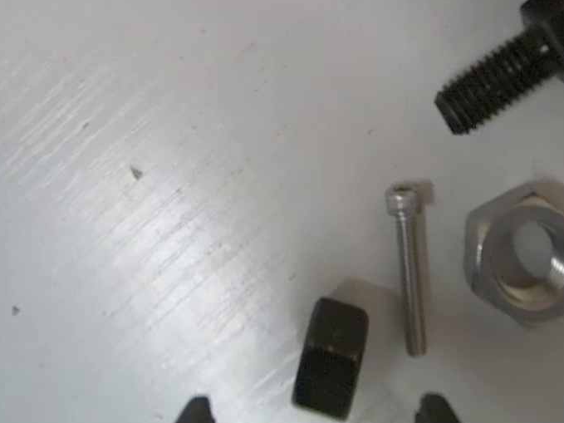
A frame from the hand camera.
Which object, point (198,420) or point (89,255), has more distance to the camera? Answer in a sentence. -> I'd go with point (89,255).
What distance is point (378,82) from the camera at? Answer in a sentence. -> It's about 12 centimetres away.
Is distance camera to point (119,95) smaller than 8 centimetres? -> No
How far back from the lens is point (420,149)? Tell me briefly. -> About 12 centimetres.
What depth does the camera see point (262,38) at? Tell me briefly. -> 13 centimetres.
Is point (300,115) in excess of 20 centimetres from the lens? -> No
